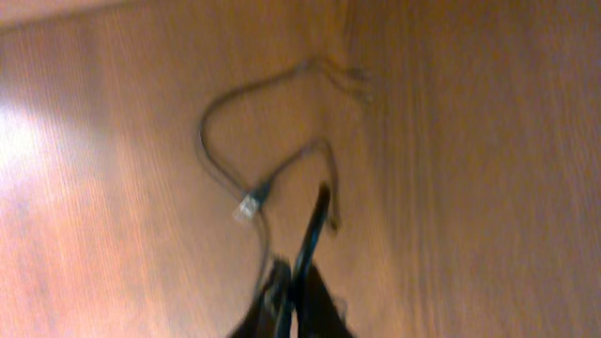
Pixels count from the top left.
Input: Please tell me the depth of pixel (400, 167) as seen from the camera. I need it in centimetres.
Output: 26.8 centimetres.
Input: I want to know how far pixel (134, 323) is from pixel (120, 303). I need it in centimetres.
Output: 2.1 centimetres.
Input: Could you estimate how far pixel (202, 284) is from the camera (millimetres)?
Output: 261 millimetres.
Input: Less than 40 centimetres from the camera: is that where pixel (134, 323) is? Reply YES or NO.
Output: YES.
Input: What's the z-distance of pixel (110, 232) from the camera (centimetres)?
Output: 25.9 centimetres.
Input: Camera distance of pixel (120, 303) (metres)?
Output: 0.259 metres.
